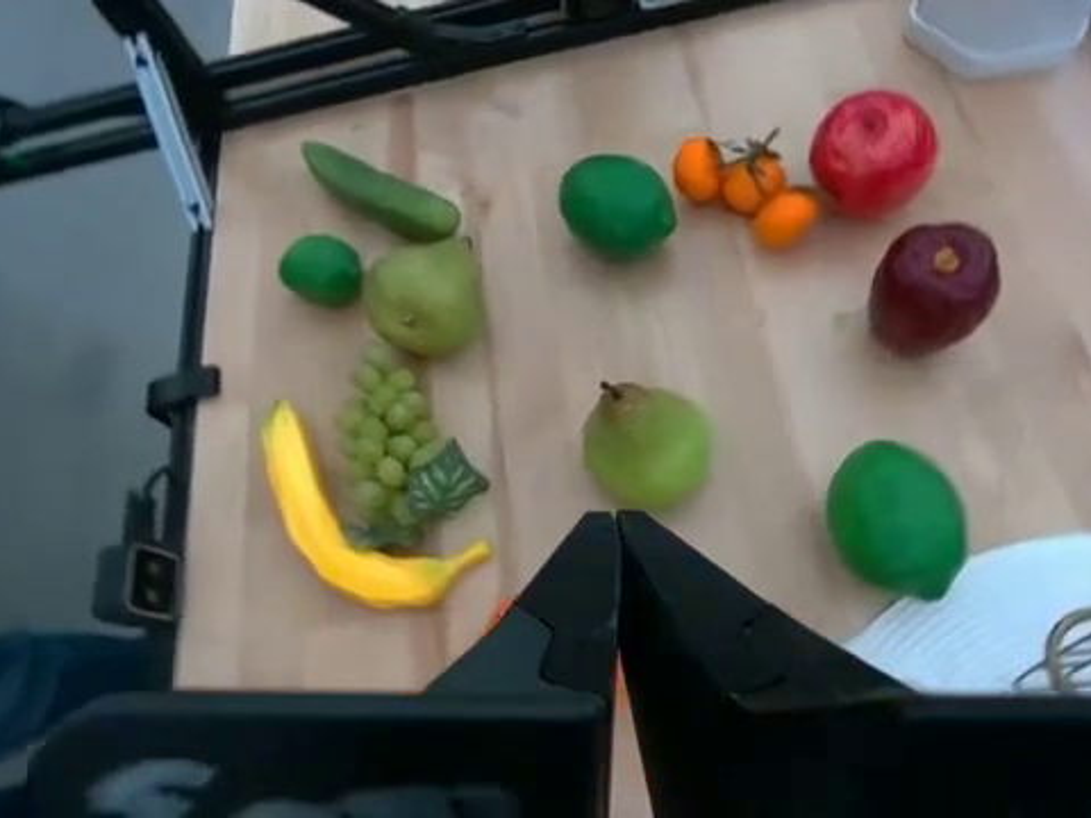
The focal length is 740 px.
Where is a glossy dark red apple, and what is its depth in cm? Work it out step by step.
Location: (937, 273)
Opposite edges: (934, 226), (934, 351)
Size in the image = 351 - 226 = 125 px
Actual size ≈ 7.3 cm
Distance = focal length · actual size / size in the image = 740 · 7.3 / 125 = 43.2 cm
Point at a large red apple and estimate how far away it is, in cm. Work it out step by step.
Location: (878, 146)
Opposite edges: (839, 105), (909, 198)
Size in the image = √((909 - 839)² + (198 - 105)²) = 116 px
Actual size ≈ 7.5 cm
Distance = focal length · actual size / size in the image = 740 · 7.5 / 116 = 47.8 cm
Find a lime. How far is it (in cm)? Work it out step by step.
Location: (321, 273)
Opposite edges: (321, 235), (321, 305)
Size in the image = 305 - 235 = 70 px
Actual size ≈ 5.2 cm
Distance = focal length · actual size / size in the image = 740 · 5.2 / 70 = 55.0 cm
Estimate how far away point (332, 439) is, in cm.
52.2
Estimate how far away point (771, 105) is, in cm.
57.6
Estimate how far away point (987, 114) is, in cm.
53.6
